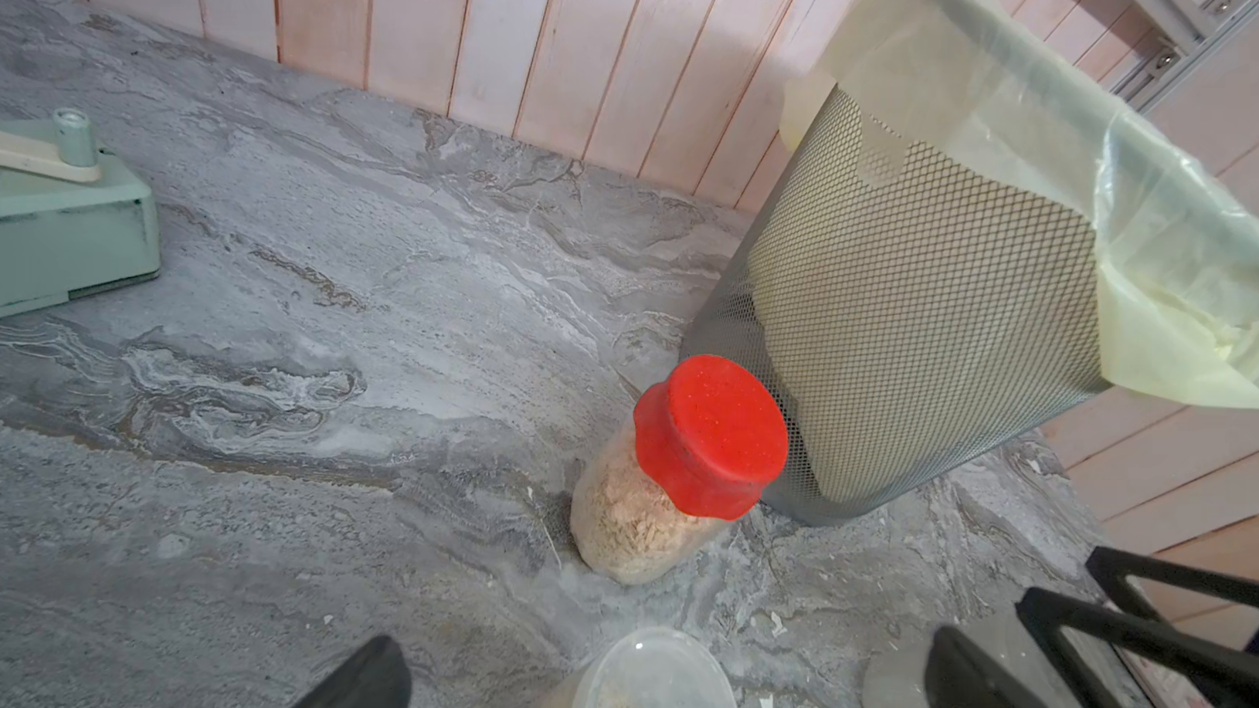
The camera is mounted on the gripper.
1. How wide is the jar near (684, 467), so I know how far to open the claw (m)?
Around 0.065 meters, I'd say.
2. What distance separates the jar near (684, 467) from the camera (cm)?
It's 21.7 centimeters away.
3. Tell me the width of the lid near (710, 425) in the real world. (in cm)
Around 6.9 centimeters, I'd say.
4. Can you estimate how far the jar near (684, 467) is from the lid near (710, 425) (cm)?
About 2.0 centimeters, straight-line.
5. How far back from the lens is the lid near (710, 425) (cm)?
Close to 22.3 centimeters.
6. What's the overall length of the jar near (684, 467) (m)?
0.128 meters or so.
